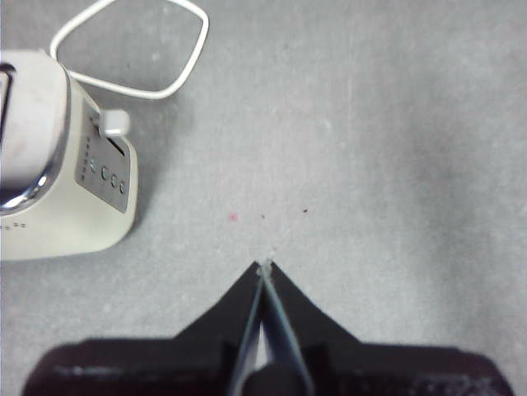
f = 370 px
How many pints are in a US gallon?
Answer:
Eight pints
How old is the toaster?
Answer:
Can't tell from the photo
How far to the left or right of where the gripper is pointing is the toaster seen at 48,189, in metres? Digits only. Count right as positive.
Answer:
-0.170
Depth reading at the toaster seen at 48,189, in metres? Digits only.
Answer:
0.288
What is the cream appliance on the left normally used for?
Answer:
Toasting bread
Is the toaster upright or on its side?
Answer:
Upright
